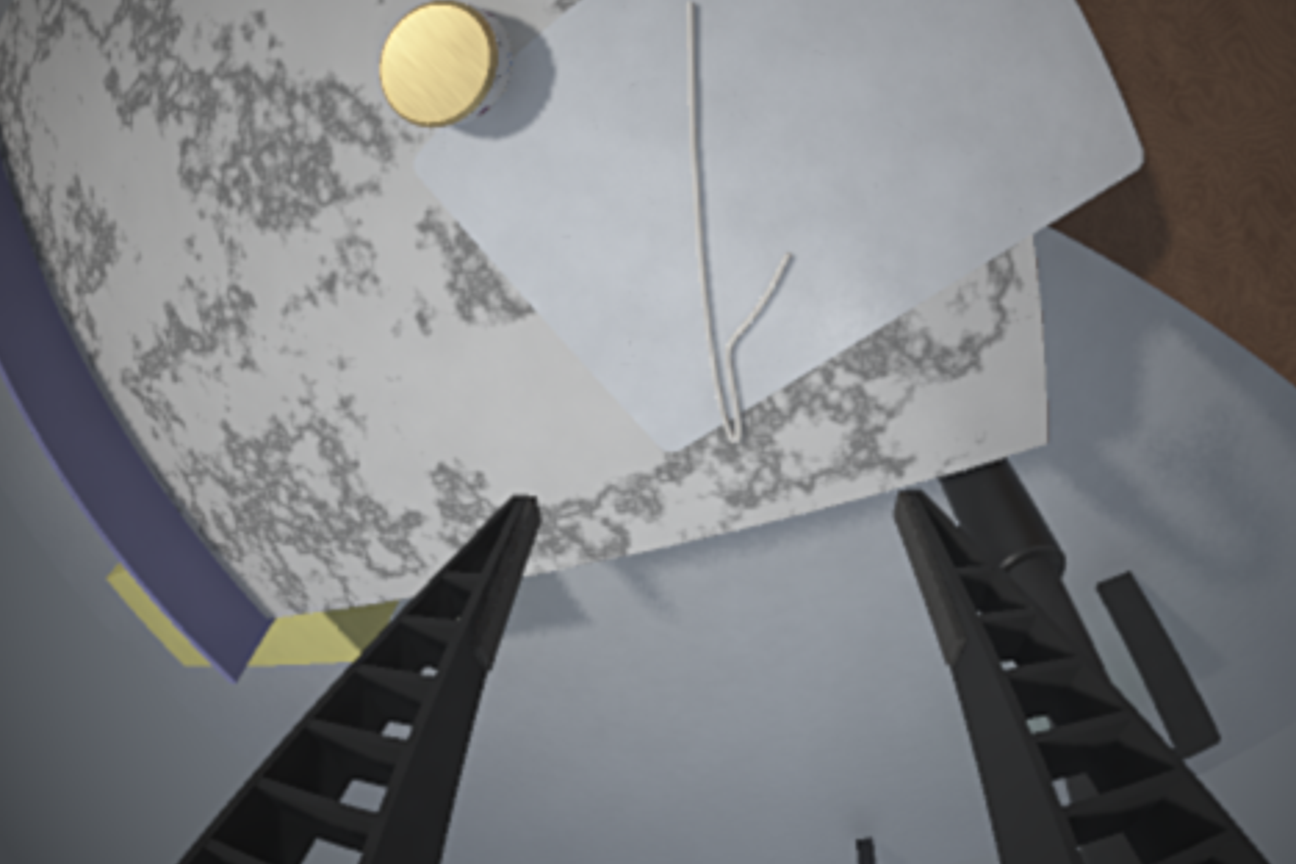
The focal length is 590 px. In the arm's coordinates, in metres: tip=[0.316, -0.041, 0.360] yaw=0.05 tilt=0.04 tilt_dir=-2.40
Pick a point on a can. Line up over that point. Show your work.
Can: pixel (444, 65)
Going straight down, the gripper lands at: (725, 209)
Gap right in the picture ≈ -0.169 m
Gap up in the picture ≈ 0.113 m
Picture right, in the arm's axes = (cos(yaw), sin(yaw)) = (cos(0.05), sin(0.05)) = (0.999, 0.050)
Picture up, in the arm's axes = (-sin(yaw), cos(yaw)) = (-0.050, 0.999)
Move = gap right · picture right + gap up · picture up = -0.169 · (0.999, 0.050) + 0.113 · (-0.050, 0.999) = (-0.174, 0.104) m
Target = tip + move = (0.316, -0.041) + (-0.174, 0.104) = (0.142, 0.063) m
Distance to move = √((-0.174)² + 0.104²) = 0.203 m
Lined up to begin with (within 0.02 m)? 0.203 ≥ 0.02, so no
